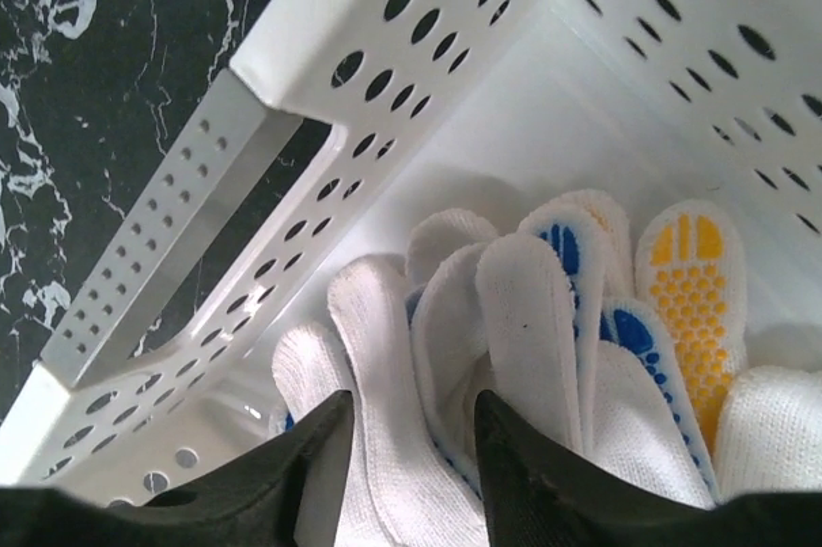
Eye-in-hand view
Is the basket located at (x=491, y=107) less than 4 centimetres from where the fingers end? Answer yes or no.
No
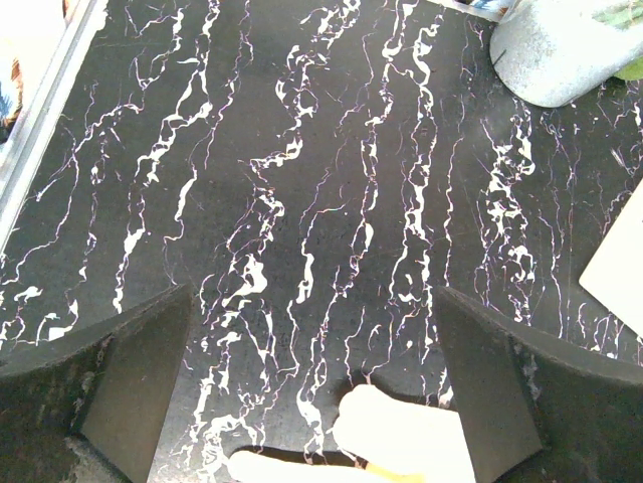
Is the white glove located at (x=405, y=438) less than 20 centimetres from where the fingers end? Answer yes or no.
No
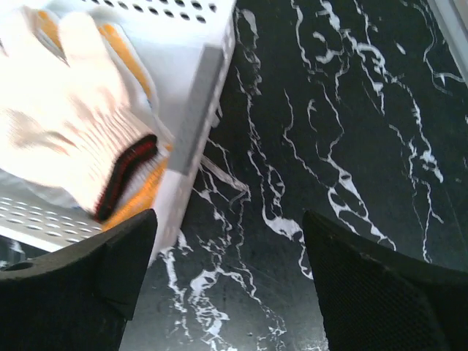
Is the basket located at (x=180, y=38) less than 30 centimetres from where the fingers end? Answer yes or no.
Yes
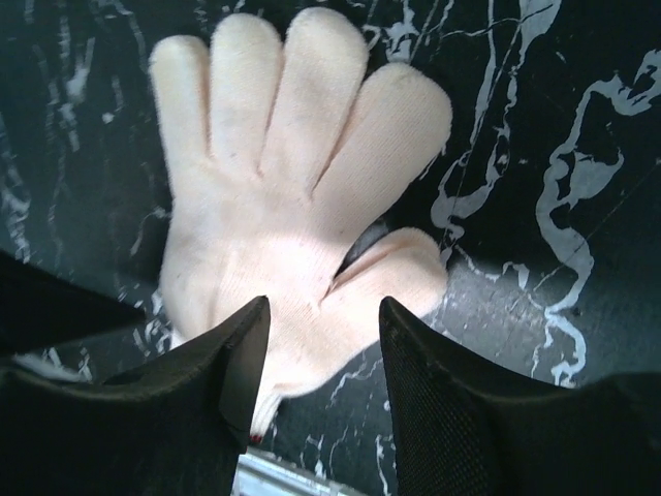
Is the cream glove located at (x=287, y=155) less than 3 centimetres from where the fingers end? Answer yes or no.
No
